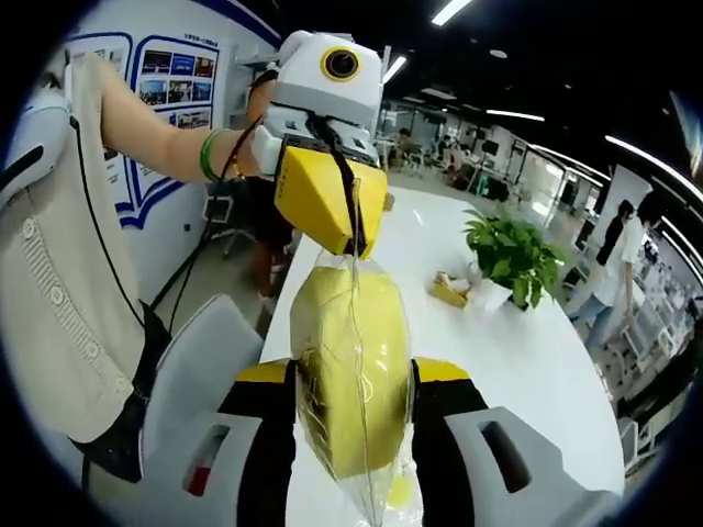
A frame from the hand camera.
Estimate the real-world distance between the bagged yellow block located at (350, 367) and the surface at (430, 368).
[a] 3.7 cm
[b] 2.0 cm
a
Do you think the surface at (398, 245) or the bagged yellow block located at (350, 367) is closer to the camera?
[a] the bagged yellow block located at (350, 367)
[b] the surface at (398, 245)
a
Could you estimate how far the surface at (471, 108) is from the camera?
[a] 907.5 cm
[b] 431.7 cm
b
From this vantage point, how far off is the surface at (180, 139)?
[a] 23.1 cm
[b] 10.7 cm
a
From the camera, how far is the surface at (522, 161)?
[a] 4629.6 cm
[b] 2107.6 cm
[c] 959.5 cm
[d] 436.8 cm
d
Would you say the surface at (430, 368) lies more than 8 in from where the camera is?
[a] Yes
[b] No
b
